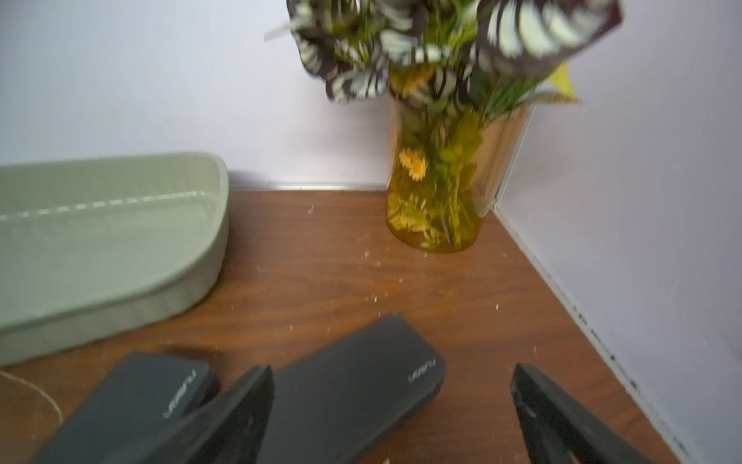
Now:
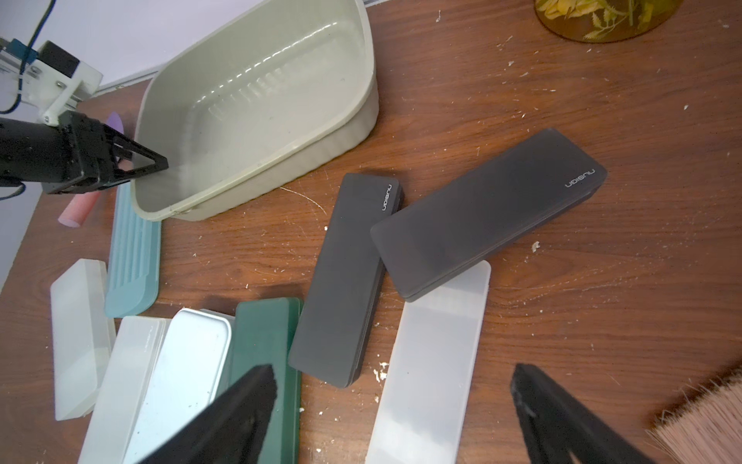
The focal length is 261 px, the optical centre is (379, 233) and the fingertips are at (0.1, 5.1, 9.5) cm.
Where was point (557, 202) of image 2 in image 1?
[402, 398]
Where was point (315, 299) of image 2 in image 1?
out of view
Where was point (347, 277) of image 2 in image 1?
out of view
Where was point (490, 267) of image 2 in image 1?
out of view
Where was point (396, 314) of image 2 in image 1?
out of view
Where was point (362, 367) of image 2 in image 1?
out of view
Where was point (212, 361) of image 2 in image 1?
out of view
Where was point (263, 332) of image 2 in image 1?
out of view
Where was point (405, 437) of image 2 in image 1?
out of view
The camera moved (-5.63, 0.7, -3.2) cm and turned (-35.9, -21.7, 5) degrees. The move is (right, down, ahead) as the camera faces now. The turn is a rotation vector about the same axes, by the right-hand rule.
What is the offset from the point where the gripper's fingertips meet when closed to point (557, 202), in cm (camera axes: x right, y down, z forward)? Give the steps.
Match in image 1: (402, 398)
Lens distortion: small
Without the rotation = (402, 398) rotated by (35.9, 21.7, -5) degrees = (507, 215)
Parallax in x = 507 - 557 = -50 px
Pixels from centre = 507 - 379 = 128 px
Depth = (focal length * move right - pixels from centre * move ahead) / parallax = (261 * (-5.63) - 128 * (-3.2)) / (-50) = (-1469.43 - (-409.6)) / (-50) = -1059.83 / (-50) = 21.2 cm
Right of the camera = (x - centre x) * depth / focal length = (557 - 379) * 21.2 / 261 = 14.5 cm
Down from the camera = (y - centre y) * depth / focal length = (202 - 233) * 21.2 / 261 = -2.5 cm
From the fingertips = (right, down, depth) - fingertips = (14.5, -2.5, 21.2) - (0.1, 5.1, 9.5) = (14.4, -7.6, 11.7) cm
Between the fingers? no
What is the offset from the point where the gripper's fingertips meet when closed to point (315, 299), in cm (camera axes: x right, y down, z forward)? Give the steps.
Match in image 1: out of view, so can't triangulate
Depth: about 26.3 cm
Right of the camera: about -6.5 cm
Down from the camera: about 6.2 cm
From the fingertips = (right, down, depth) - fingertips = (-6.5, 6.2, 26.3) - (0.1, 5.1, 9.5) = (-6.6, 1.1, 16.8) cm
Between the fingers? no
